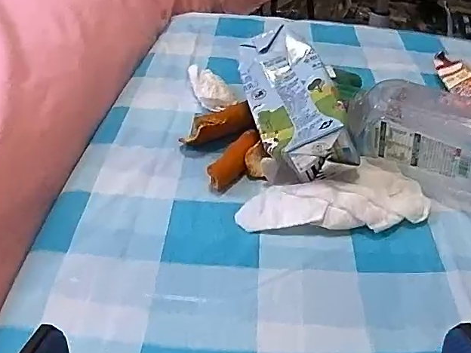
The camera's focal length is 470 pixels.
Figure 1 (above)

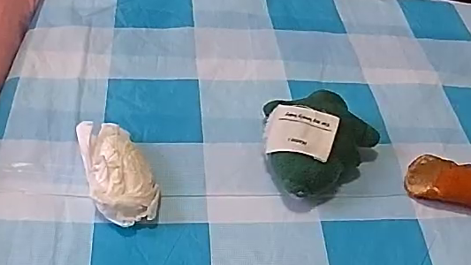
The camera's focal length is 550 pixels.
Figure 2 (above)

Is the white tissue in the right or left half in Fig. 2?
Left

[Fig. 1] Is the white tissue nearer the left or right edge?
Right

